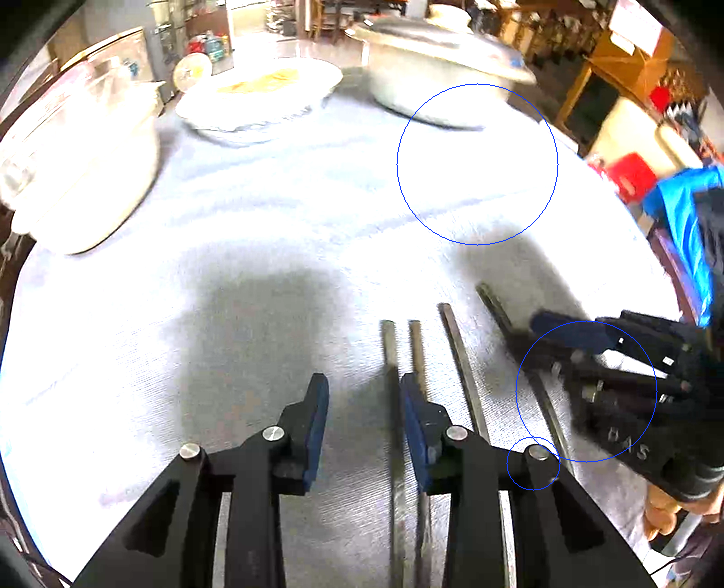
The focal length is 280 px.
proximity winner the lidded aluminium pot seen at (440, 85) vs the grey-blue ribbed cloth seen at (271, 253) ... The grey-blue ribbed cloth
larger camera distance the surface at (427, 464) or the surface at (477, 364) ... The surface at (477, 364)
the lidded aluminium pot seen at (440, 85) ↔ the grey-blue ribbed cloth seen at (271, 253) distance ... 23.3 centimeters
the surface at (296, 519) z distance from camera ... 11.0 centimeters
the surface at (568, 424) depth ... 13.6 centimeters
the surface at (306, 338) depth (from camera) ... 14.9 centimeters
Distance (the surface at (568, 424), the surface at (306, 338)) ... 17.9 centimeters
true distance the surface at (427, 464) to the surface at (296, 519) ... 8.8 centimeters
